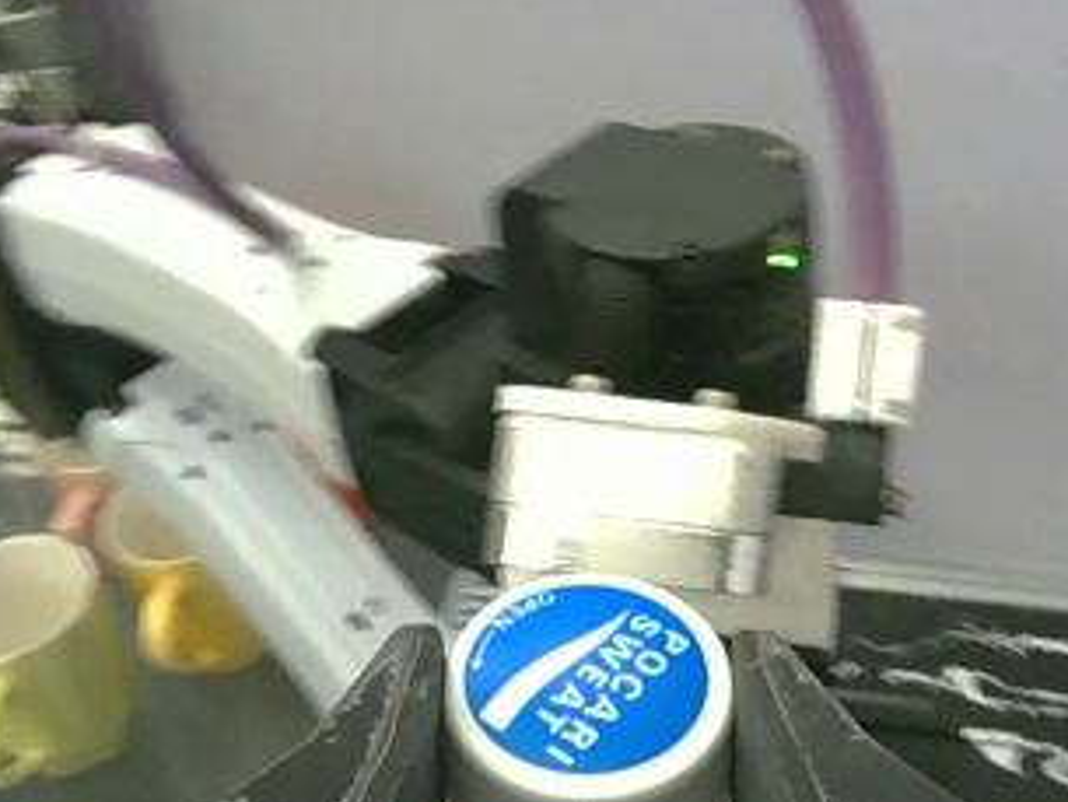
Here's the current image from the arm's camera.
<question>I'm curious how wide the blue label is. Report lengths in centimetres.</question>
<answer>2.2</answer>
